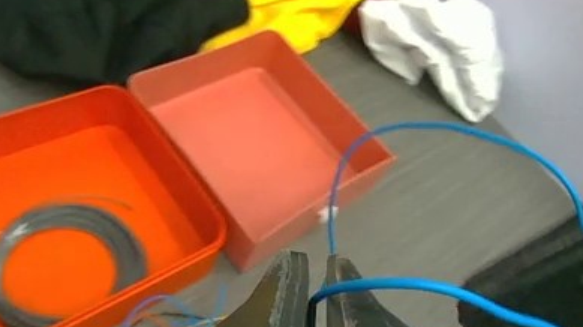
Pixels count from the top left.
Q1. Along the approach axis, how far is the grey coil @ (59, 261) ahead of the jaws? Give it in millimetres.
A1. Depth-wise, along the approach, the grey coil @ (59, 261) lies in front of the fingers by 184 millimetres.

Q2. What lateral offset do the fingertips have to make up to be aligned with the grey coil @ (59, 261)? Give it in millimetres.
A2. The left/right gap between the gripper fingers and the grey coil @ (59, 261) measures 213 millimetres left.

